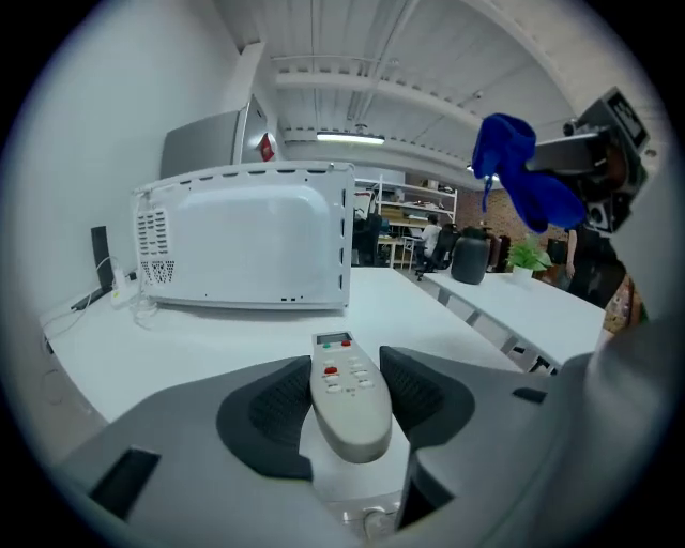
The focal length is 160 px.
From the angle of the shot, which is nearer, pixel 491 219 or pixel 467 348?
pixel 467 348

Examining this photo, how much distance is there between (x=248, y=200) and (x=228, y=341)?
0.680 ft

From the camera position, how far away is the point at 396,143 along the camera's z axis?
3004 mm

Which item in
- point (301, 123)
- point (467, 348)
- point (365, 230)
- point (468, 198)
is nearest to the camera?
point (467, 348)

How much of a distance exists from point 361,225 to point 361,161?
263.2 cm

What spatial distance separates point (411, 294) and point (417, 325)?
0.141 metres

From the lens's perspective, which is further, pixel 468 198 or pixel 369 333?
pixel 468 198

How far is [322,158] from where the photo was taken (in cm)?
314.3

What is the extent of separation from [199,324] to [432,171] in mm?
4995

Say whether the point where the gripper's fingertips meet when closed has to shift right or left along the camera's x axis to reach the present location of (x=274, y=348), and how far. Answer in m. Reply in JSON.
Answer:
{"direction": "left", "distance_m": 0.107}

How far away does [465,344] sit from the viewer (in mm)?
212

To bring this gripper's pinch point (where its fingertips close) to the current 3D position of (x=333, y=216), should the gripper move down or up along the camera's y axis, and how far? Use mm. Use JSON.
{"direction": "up", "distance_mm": 134}

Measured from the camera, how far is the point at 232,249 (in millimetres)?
211

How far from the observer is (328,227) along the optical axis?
231mm

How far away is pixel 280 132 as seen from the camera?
7.891ft

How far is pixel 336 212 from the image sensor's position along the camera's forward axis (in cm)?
23.1

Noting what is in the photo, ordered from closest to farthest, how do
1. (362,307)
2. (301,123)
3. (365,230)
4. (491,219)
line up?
(362,307) < (365,230) < (301,123) < (491,219)

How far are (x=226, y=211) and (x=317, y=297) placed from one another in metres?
0.192

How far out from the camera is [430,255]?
279.2 cm

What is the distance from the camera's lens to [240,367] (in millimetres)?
160

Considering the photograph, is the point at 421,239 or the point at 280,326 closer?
the point at 280,326

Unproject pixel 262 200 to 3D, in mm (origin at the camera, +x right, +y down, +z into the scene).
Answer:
(-111, -94, 192)

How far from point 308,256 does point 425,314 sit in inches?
10.07

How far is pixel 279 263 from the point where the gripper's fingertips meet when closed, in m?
0.172

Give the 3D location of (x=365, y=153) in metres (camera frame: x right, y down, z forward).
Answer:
(0.461, -2.705, 3.214)

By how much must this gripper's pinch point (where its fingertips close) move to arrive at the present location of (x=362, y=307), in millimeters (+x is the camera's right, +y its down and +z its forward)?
(27, 24, 218)

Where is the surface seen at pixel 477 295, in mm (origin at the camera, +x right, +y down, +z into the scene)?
(426, 82, 429)
